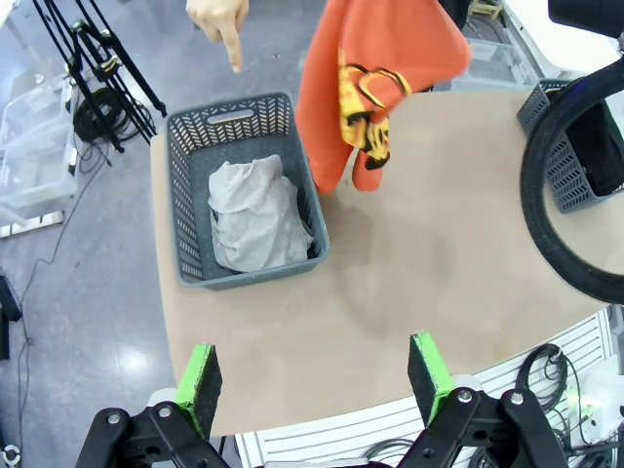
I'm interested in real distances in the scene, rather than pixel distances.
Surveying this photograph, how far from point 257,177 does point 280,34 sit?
179.0cm

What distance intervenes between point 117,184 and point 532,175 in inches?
70.47

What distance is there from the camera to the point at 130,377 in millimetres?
1321

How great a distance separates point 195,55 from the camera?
1.827 m

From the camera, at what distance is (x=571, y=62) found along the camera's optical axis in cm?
84.0

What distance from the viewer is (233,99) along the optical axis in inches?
22.00

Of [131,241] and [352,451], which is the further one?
[131,241]

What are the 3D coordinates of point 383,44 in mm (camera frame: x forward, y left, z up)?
(234, -55, 142)

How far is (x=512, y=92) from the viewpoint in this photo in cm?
76.2

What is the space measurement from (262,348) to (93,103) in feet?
4.387

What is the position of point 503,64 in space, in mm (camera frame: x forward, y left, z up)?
(1964, -1323, 1163)

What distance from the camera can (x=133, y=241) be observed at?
4.915ft

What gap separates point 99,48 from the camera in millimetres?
1043

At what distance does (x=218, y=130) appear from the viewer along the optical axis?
2.050ft

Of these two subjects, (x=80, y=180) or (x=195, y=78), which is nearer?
(x=80, y=180)

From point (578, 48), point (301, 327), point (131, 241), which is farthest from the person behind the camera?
point (131, 241)

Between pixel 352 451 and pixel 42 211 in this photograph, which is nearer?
pixel 352 451

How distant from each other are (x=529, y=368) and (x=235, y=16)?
92.8 cm

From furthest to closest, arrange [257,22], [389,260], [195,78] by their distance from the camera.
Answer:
[257,22]
[195,78]
[389,260]

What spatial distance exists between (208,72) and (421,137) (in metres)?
1.534

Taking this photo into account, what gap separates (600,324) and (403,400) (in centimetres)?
64.4

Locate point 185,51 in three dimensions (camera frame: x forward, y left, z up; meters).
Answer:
(1.836, 0.755, 1.107)

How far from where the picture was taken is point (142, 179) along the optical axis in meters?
1.585
